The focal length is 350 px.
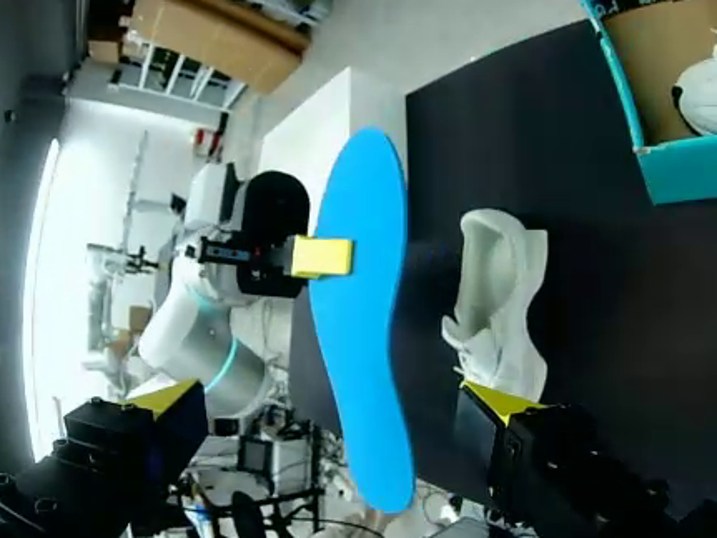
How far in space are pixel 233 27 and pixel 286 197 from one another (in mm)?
3232

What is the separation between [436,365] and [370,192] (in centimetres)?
39.2

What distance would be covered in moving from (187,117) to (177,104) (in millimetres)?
266

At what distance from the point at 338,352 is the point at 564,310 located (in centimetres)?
31.2

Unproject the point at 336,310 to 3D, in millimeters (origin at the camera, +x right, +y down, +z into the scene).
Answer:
(-14, 27, 227)

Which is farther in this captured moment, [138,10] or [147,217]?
[147,217]

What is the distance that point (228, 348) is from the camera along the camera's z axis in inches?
16.37

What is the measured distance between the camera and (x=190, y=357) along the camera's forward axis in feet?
1.233

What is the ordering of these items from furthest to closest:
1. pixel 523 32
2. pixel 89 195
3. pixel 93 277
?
pixel 89 195
pixel 93 277
pixel 523 32

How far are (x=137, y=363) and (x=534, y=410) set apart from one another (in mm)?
4677

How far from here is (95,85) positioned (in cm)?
339.1

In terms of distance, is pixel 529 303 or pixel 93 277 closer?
pixel 529 303

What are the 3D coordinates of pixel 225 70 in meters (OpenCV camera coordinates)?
(-1.378, -2.102, 3.118)

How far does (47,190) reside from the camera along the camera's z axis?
10.338 ft

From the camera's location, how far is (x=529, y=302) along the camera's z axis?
422 millimetres

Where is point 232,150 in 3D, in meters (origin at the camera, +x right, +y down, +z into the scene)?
(-1.695, -1.603, 4.368)

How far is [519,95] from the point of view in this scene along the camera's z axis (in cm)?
44.9

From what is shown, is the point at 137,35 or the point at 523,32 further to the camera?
the point at 137,35

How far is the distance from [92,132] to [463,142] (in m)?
5.034

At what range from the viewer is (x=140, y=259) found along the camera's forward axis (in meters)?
1.461

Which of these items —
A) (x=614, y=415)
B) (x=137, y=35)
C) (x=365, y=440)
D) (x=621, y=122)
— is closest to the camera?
(x=365, y=440)

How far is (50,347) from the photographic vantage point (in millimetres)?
3241

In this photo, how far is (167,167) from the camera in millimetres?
4167
